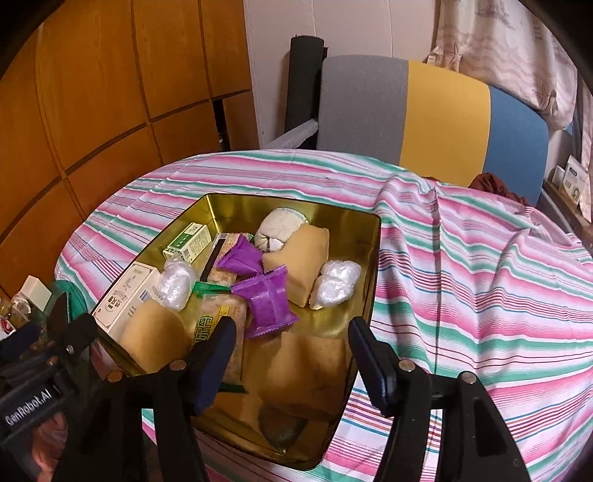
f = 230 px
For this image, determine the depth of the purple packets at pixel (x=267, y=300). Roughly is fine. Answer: 8in
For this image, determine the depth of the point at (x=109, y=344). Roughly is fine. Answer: 7in
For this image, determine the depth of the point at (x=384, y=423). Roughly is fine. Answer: 6in
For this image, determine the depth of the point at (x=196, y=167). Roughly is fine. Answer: 22in
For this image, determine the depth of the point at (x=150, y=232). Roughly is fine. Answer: 14in
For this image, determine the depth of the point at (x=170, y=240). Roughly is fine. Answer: 12in
